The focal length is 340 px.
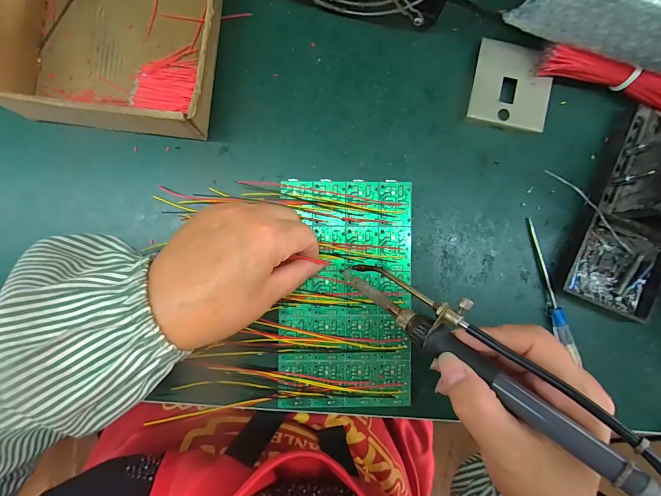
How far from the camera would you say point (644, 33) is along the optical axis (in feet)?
0.732

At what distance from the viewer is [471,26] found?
27.7cm

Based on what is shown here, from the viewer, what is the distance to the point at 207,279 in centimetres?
17.3

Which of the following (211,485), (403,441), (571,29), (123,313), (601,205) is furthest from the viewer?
(403,441)

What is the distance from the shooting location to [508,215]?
27.9 centimetres

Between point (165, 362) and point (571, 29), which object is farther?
point (571, 29)

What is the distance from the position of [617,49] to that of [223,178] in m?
0.306

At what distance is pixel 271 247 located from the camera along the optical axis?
18.5 centimetres

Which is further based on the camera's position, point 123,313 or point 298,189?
point 298,189

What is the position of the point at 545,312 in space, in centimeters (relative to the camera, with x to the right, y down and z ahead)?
(17.9, 5.4, 27.9)

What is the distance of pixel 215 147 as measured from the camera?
0.274 meters

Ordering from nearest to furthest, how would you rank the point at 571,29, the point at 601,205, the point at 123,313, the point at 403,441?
the point at 123,313 < the point at 571,29 < the point at 601,205 < the point at 403,441

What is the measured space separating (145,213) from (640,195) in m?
0.379

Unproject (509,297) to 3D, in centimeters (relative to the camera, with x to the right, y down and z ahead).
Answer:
(14.9, 4.2, 27.9)

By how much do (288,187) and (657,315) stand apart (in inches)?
12.59

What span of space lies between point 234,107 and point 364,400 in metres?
0.256

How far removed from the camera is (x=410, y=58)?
27.8cm

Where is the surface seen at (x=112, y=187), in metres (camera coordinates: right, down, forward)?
(-0.178, -0.049, 0.273)

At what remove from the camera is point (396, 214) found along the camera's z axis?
0.859 feet

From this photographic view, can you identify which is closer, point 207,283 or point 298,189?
point 207,283

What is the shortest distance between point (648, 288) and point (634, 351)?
0.192 ft

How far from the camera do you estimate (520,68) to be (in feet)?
0.885

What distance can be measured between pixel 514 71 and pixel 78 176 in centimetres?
36.4
